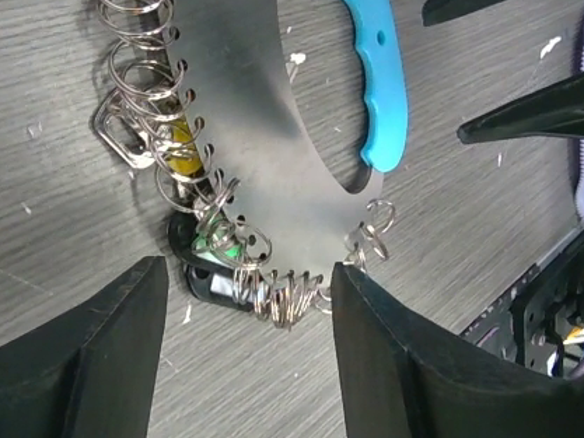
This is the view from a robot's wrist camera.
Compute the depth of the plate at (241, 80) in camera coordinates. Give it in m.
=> 0.194 m.
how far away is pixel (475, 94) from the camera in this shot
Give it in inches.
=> 12.4 in.
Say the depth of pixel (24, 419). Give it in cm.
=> 5.6 cm.
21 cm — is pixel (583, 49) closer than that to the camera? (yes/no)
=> No.
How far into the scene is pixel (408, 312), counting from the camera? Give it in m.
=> 0.106 m.
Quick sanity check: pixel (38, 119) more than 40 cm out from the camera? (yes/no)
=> No.
